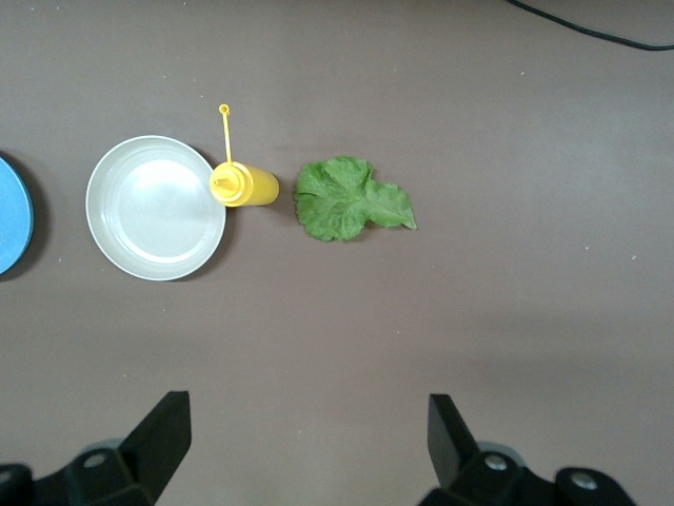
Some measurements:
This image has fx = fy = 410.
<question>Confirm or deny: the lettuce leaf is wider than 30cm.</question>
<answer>no</answer>
